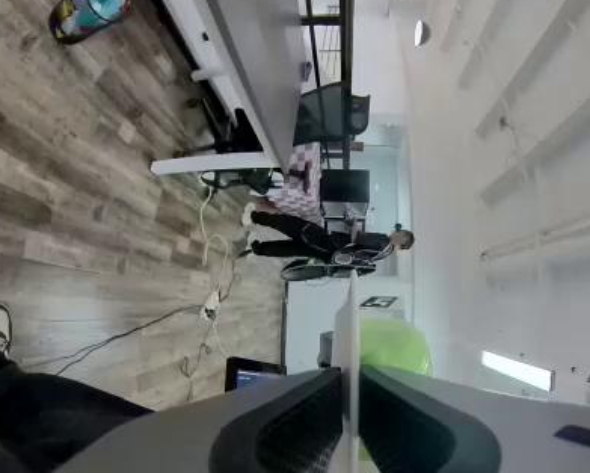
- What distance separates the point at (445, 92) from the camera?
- 334.2 cm
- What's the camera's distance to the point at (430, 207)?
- 340.4 cm
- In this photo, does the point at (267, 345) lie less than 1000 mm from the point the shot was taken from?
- no
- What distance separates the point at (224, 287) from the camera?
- 171.4 cm
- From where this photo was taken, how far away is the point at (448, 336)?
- 312.6 cm
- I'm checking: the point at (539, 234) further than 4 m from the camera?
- no
